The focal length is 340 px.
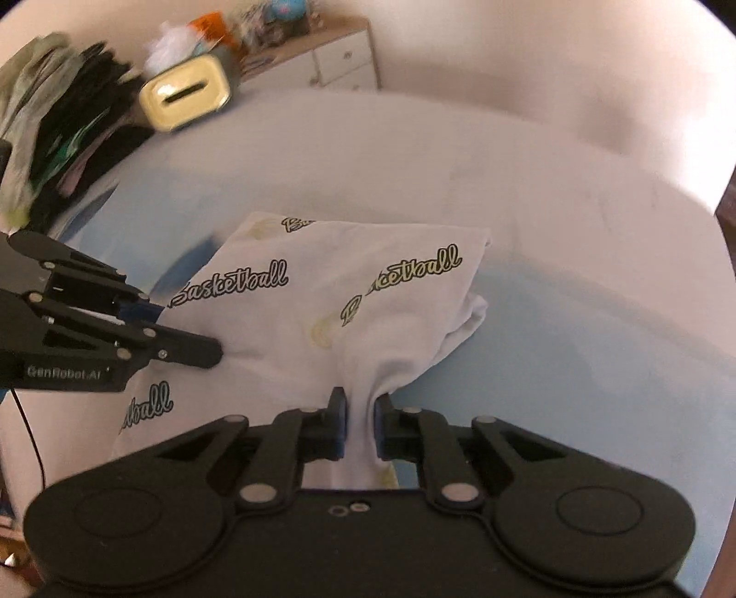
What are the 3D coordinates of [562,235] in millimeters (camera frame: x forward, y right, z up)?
(238, 152, 68)

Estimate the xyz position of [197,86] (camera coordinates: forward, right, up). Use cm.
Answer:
(46.8, -32.8, 43.7)

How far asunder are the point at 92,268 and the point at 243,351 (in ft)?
0.351

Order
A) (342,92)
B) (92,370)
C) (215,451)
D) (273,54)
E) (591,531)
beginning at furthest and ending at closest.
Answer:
(273,54) > (342,92) > (92,370) > (215,451) > (591,531)

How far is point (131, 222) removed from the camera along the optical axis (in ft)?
1.255

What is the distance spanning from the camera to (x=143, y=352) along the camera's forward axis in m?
0.145

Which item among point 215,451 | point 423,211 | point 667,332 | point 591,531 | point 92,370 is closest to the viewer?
point 591,531

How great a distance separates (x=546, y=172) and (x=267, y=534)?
0.342 m

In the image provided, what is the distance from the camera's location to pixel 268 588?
1.39 inches

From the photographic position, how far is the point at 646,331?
0.185 metres

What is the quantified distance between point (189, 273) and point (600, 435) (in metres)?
0.359

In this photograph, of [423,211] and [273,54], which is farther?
[273,54]

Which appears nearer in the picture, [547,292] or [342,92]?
[547,292]

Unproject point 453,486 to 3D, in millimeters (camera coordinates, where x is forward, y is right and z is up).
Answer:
(58, 15, -32)

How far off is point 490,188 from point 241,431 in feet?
0.911

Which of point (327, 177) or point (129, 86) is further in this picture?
point (129, 86)

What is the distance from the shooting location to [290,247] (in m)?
0.205

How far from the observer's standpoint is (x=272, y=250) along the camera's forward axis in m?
0.206

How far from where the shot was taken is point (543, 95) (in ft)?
2.595

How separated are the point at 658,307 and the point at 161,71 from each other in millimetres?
793

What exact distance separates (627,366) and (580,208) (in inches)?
5.79

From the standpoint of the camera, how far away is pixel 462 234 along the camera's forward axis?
17.1cm

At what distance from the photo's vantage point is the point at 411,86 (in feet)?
3.235
